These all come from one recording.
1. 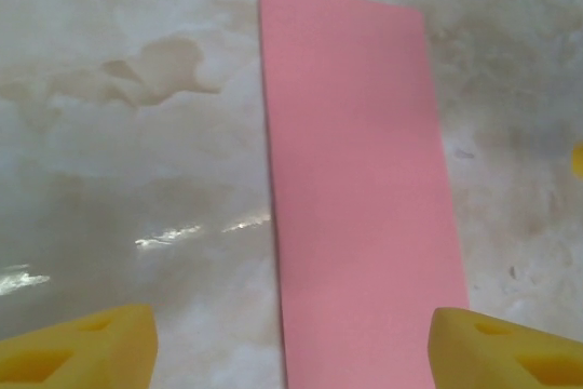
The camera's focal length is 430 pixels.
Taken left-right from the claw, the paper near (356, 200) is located 3 centimetres right.
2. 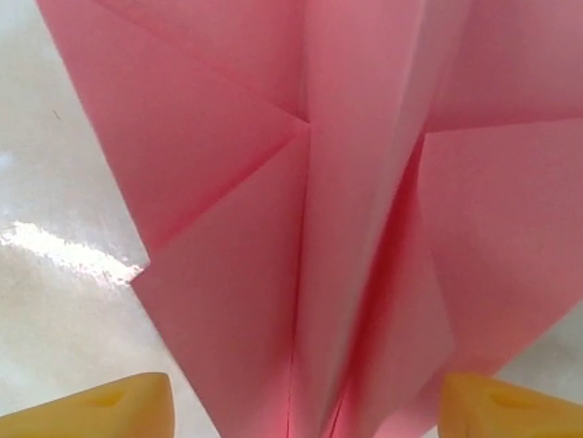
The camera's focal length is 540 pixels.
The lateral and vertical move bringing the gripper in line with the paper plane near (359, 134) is 1 centimetre right and 4 centimetres up.
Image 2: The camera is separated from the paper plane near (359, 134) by 9 centimetres.
